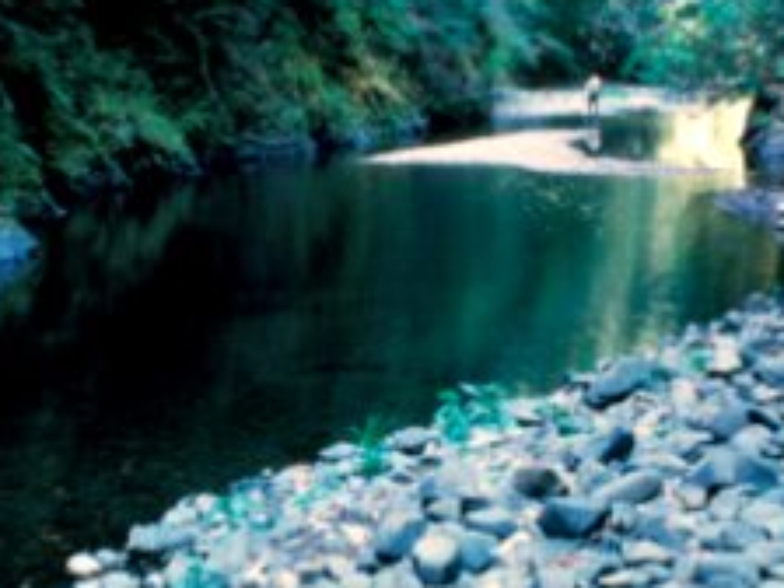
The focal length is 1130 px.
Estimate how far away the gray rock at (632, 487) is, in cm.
411.7
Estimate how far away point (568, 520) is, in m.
3.979
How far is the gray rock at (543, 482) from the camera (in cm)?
444.1
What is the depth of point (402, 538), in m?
4.180
